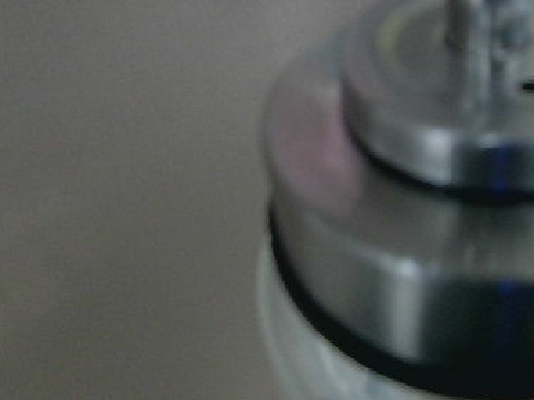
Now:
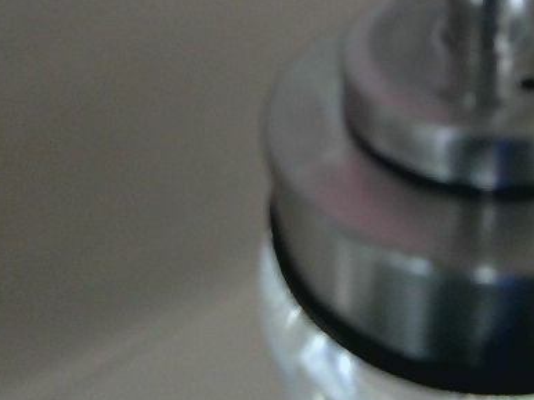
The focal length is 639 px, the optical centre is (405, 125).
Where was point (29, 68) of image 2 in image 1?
[54, 184]
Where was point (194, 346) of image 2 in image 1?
out of view
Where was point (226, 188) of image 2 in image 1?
[260, 327]
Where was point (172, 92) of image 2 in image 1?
[196, 210]
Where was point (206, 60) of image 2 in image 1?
[229, 175]
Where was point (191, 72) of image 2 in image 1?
[215, 188]
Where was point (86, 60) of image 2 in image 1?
[109, 175]
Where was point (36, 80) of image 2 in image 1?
[60, 198]
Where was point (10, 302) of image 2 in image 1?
out of view
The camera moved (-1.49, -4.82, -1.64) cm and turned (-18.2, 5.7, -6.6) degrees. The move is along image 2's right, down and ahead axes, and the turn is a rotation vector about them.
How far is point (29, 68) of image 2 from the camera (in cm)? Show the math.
Match in image 1: (54, 184)
Lens distortion: small
Without the rotation = (54, 184) rotated by (18.2, -5.7, 6.6) degrees = (-40, -74)
Shift in y = -74 − 68 = -142 px
Pixels from centre = -74 − 125 = -199 px
Depth = (focal length × move down − pixels from centre × move ahead) / shift = (639 × (-4.82) − (-199) × (-1.64)) / (-142) = (-3079.98 − 326.36) / (-142) = -3406.34 / (-142) = 24.0 cm
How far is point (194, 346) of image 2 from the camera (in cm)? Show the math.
Match in image 1: out of view, so can't triangulate
Depth by eye ≈ 44.6 cm
